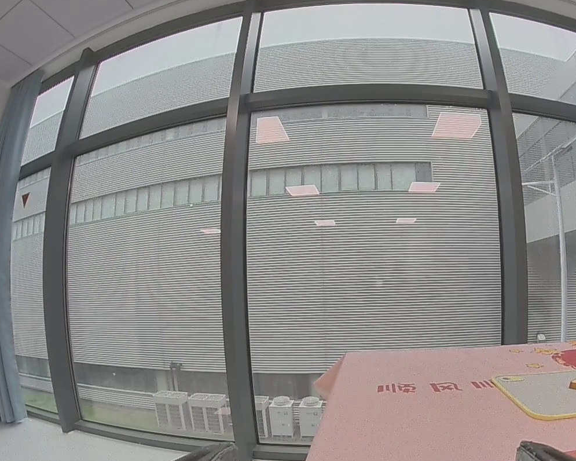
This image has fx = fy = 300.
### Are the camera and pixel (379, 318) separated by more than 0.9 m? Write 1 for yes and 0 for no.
1

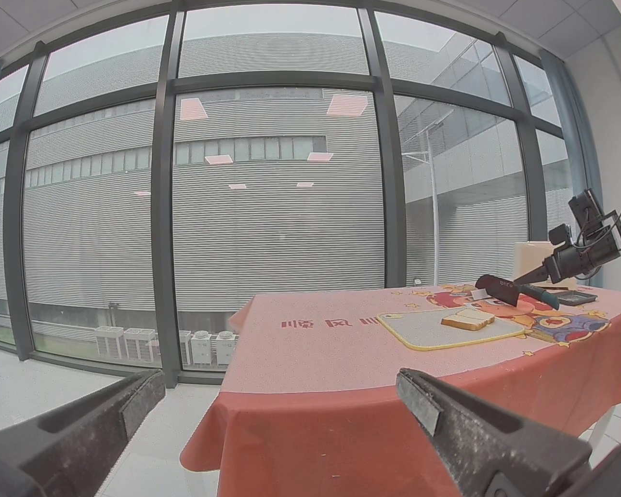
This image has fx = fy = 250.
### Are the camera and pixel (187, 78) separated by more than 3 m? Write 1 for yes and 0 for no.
0

